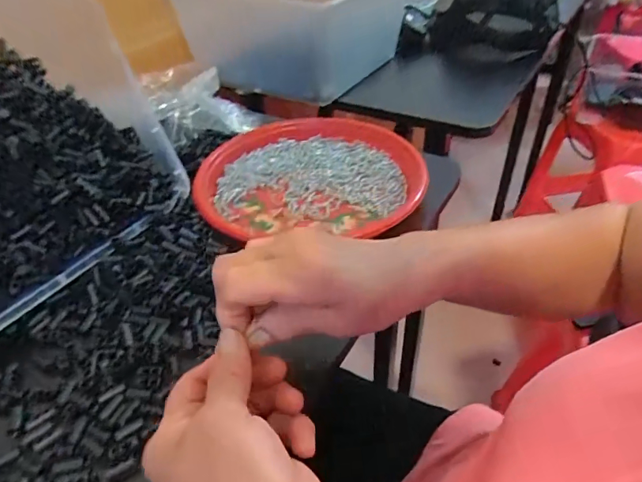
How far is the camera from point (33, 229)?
37.2cm

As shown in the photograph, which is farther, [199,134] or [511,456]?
[199,134]

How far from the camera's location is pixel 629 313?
345 mm

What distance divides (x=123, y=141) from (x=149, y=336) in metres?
0.199

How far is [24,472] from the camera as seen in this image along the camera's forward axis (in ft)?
0.894

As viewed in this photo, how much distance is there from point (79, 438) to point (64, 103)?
301 millimetres

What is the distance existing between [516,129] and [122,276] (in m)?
1.323

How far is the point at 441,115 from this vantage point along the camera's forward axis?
1166mm

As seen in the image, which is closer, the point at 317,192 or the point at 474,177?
the point at 317,192

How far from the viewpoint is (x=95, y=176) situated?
1.355ft

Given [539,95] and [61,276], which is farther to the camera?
[539,95]

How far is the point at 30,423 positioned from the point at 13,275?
0.119 m

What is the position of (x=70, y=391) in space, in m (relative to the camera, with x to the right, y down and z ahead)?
(-0.171, 0.103, 0.310)

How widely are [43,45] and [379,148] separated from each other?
1.175 ft

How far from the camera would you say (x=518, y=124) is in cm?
138.2

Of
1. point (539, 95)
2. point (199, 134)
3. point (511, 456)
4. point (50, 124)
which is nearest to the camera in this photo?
point (511, 456)

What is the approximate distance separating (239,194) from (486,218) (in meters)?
1.258

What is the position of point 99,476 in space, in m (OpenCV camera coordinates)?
(-0.132, 0.140, 0.270)

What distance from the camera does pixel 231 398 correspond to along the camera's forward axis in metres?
0.230

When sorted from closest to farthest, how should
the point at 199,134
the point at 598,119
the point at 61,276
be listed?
1. the point at 61,276
2. the point at 199,134
3. the point at 598,119

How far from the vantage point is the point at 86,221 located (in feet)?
1.305

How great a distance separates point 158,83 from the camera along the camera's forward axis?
0.588 m

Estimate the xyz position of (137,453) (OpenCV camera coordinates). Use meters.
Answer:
(-0.113, 0.130, 0.278)
